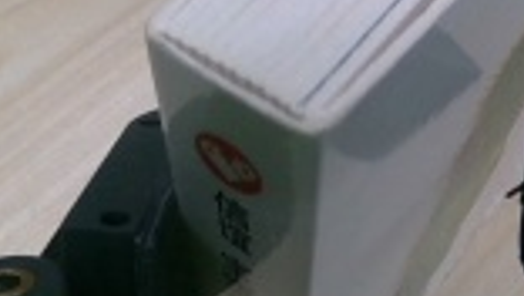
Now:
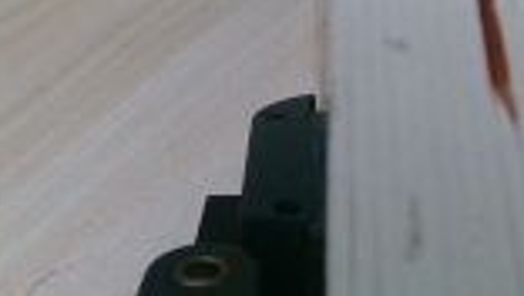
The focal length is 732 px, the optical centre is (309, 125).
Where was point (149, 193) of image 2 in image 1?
hidden
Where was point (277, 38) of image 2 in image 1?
out of view
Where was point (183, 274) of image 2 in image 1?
on the gripper
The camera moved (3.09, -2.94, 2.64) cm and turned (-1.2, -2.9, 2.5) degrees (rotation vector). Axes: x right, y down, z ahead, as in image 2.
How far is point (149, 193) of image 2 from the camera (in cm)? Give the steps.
Match in image 1: hidden, so can't triangulate
Depth by eye ≈ 18.5 cm
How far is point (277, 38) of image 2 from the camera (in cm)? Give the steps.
Match in image 1: out of view, so can't triangulate
Depth by eye ≈ 21.3 cm
